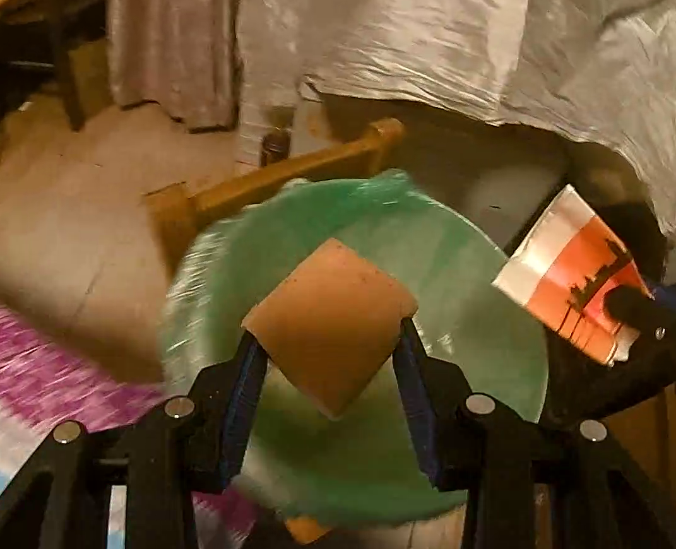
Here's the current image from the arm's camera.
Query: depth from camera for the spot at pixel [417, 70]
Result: The spot at pixel [417, 70] sits 0.357 metres from the camera.
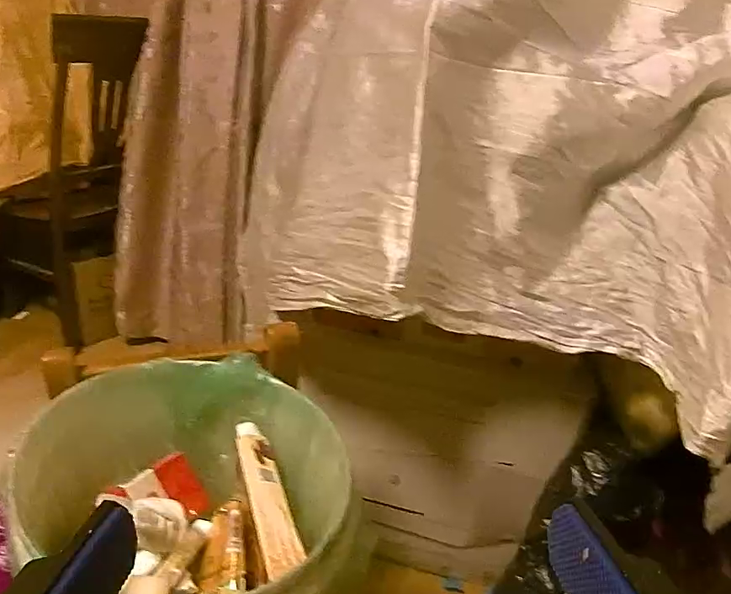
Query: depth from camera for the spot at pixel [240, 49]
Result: The spot at pixel [240, 49] sits 1.128 metres from the camera.
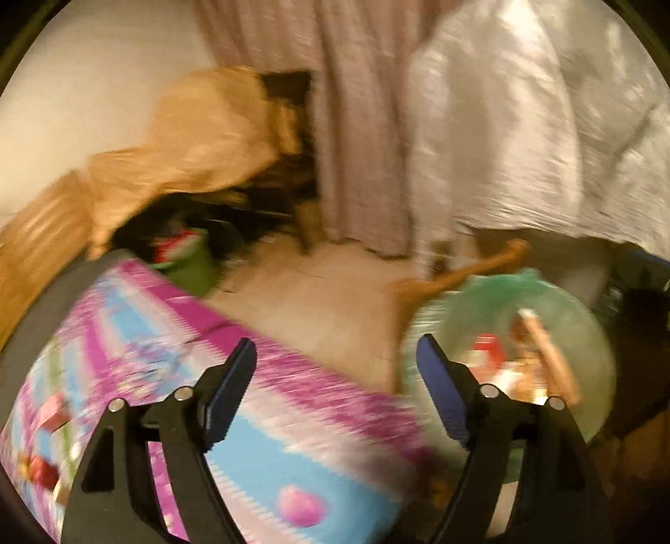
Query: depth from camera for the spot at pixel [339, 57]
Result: The spot at pixel [339, 57] sits 0.781 metres from the camera.
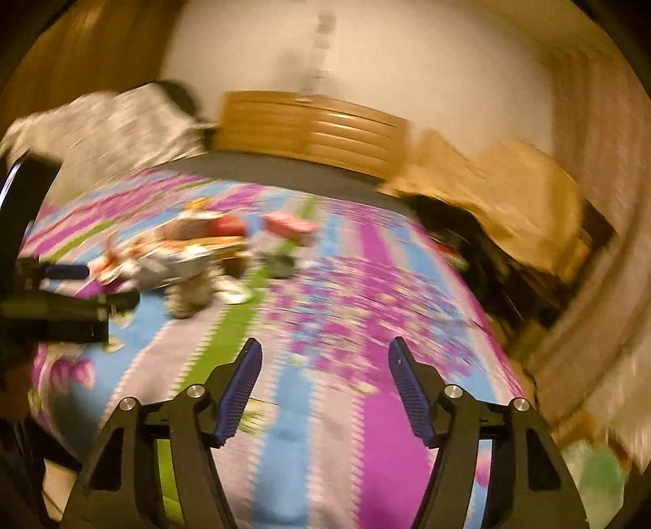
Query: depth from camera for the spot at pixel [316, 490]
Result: The spot at pixel [316, 490] sits 0.148 metres from the camera.
